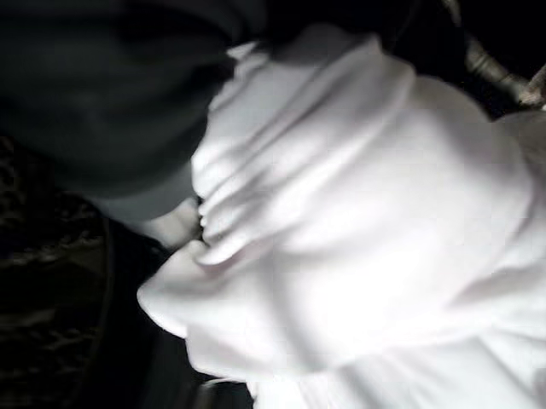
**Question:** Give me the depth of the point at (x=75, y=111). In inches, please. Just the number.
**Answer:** 3

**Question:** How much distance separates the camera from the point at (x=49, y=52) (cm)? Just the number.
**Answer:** 7

